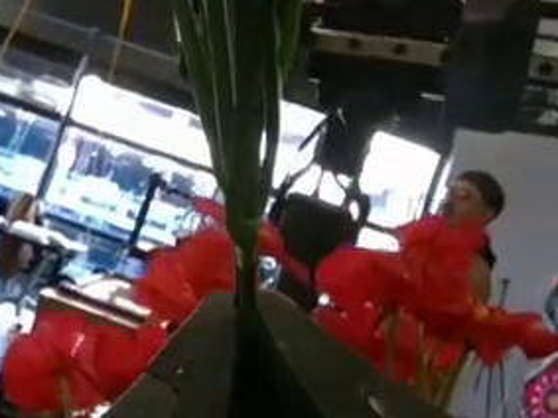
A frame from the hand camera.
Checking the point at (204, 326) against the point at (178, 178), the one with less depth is the point at (204, 326).
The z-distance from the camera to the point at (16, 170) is 4.40 m.
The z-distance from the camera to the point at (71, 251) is 4.22 m.
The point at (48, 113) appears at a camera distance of 4.50 m.
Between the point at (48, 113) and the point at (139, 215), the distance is 1.02 m.
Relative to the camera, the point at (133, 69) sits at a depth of 4.66 m.
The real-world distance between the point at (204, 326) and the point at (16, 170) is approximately 4.72 m.
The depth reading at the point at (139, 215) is 4.51 m.
